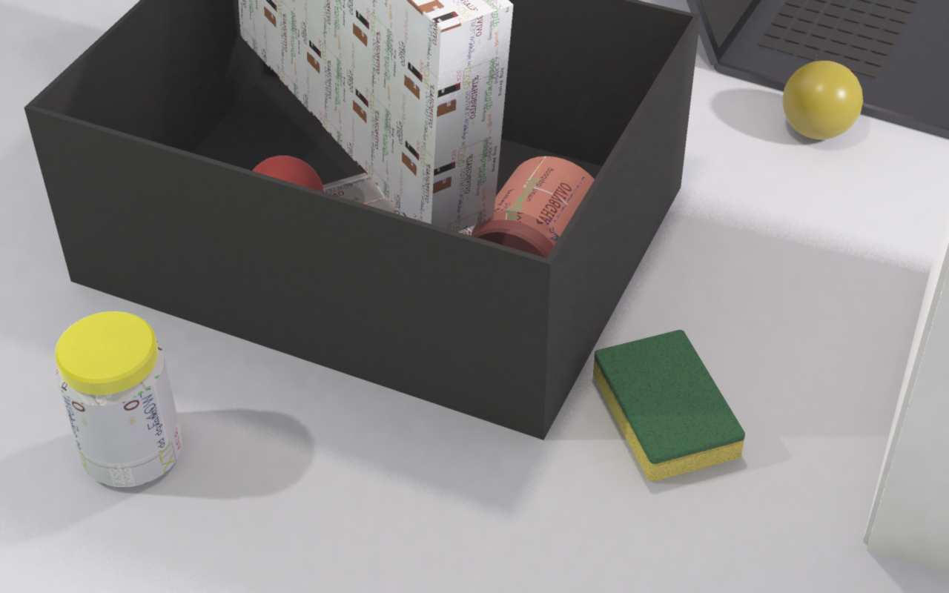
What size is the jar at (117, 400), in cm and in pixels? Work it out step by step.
Actual span ≈ 12.1 cm
Endpoints: (96, 313), (139, 484)
Apparent span = √((139 − 96)² + (484 − 313)²) = 176 px
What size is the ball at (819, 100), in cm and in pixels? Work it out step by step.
Actual span ≈ 6.6 cm
Endpoints: (782, 100), (862, 100)
Apparent span = 862 − 782 = 80 px
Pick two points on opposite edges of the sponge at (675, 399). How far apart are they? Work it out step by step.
Actual span ≈ 7.4 cm
Endpoints: (621, 428), (713, 380)
Apparent span = √((713 − 621)² + (428 − 380)²) = 104 px
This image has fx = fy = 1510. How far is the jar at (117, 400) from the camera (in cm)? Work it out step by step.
Distance from the camera = focal length × actual span ÷ apparent span = 1510 × 12.1 ÷ 176 = 103.8 cm
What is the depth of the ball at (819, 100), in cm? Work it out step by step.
Distance from the camera = focal length × actual span ÷ apparent span = 1510 × 6.6 ÷ 80 = 124.6 cm
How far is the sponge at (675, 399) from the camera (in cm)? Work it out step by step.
Distance from the camera = focal length × actual span ÷ apparent span = 1510 × 7.4 ÷ 104 = 107.4 cm
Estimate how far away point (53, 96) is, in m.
1.085
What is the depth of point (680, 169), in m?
1.234
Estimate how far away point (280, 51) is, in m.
1.181
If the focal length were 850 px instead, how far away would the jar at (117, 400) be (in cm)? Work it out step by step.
Distance from the camera = focal length × actual span ÷ apparent span = 850 × 12.1 ÷ 176 = 58.4 cm
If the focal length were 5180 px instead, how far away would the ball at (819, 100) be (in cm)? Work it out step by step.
Distance from the camera = focal length × actual span ÷ apparent span = 5180 × 6.6 ÷ 80 = 427.4 cm
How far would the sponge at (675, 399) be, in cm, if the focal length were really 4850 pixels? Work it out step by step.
Distance from the camera = focal length × actual span ÷ apparent span = 4850 × 7.4 ÷ 104 = 345.1 cm
